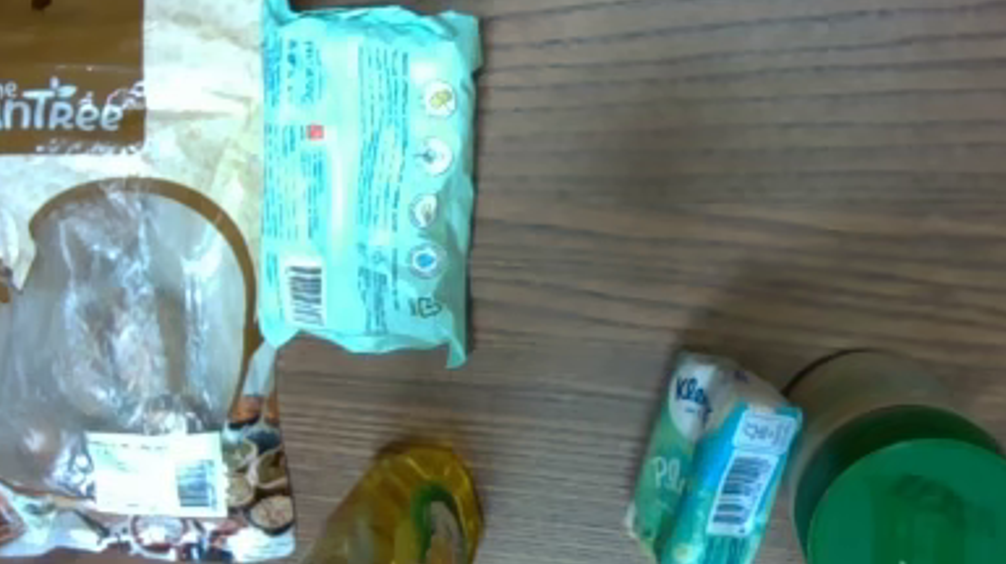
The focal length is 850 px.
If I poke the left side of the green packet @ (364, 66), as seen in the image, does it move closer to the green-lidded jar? Yes
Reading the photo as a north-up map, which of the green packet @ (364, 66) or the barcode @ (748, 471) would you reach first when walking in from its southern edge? The barcode
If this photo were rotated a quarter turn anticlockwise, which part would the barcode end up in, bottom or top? Top
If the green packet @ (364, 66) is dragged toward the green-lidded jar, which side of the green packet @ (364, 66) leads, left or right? Right
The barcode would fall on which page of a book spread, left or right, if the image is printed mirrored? Left
